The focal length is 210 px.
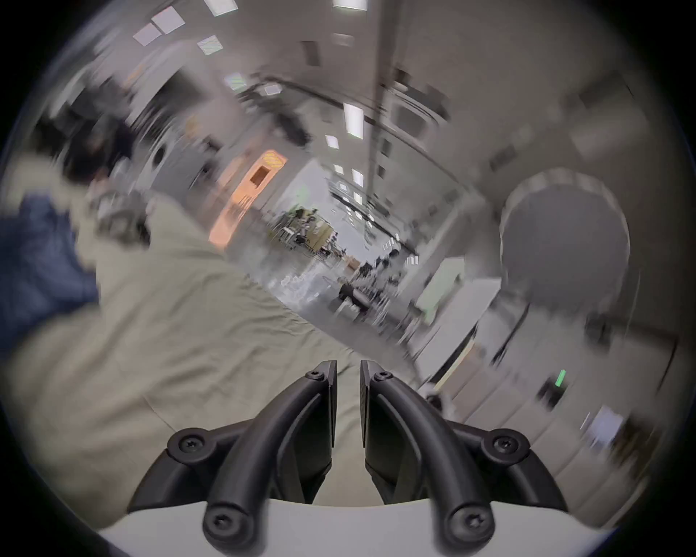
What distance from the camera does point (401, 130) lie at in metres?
3.023

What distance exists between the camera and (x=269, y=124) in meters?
5.688

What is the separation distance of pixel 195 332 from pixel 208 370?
122 mm

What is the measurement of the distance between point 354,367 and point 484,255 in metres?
6.278

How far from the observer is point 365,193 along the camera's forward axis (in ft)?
22.318

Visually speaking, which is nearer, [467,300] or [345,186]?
[467,300]

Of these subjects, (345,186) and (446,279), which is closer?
(446,279)

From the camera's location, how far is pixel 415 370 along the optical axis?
8.642 ft

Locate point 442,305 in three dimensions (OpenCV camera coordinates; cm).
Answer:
(176.6, 49.8, 359.8)

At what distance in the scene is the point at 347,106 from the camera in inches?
131.87

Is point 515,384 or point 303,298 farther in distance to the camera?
point 303,298

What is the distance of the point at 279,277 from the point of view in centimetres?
307.3

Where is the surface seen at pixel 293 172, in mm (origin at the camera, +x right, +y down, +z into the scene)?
(-1866, -3647, 6311)

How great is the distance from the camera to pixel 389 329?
408.9 centimetres

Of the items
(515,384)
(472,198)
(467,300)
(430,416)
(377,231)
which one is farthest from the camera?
(377,231)

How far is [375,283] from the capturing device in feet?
14.186

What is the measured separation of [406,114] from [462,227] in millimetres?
3941

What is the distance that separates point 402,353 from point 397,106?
396.9 cm

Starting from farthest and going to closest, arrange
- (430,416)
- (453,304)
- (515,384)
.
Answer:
1. (453,304)
2. (515,384)
3. (430,416)

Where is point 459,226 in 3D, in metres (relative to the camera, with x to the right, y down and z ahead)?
(3.316, -1.562, 5.441)

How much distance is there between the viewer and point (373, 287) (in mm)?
4336

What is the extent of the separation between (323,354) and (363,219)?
6599 millimetres

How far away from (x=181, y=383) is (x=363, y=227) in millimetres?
6956
